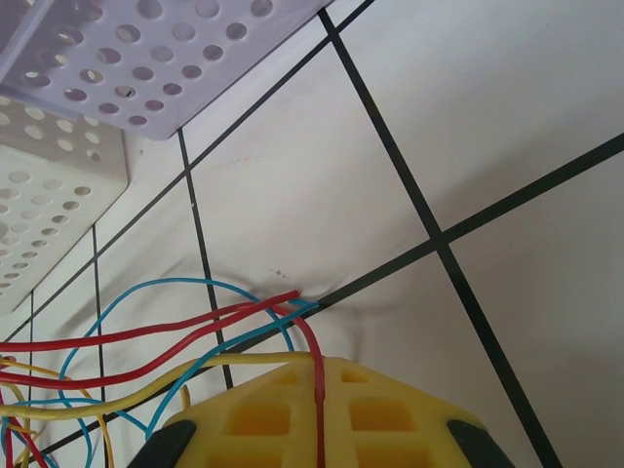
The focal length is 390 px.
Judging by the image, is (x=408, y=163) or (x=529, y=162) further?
(x=408, y=163)

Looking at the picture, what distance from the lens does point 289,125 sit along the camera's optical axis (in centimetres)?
16.4

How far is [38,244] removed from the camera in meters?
0.249

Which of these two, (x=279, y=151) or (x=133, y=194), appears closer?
(x=279, y=151)

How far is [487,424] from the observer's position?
98 millimetres

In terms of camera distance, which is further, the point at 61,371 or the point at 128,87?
the point at 61,371

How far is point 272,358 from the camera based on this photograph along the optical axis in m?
0.133

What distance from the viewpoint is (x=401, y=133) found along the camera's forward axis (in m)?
0.130

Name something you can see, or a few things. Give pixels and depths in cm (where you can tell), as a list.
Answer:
- tabletop (507,117): 11.0 cm
- red cable (195,321)

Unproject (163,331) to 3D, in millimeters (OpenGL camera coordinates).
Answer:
(-70, -44, -181)

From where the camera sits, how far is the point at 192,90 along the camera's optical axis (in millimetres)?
187

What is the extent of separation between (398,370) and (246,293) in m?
0.069

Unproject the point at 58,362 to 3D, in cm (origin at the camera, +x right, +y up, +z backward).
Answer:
(-16.8, -8.2, -25.2)

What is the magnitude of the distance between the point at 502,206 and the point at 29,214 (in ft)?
0.804

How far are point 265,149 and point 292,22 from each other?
0.056 meters

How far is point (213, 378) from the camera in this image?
16.1 cm

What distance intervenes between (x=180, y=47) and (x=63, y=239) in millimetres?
166

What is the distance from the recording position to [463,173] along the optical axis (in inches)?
4.51
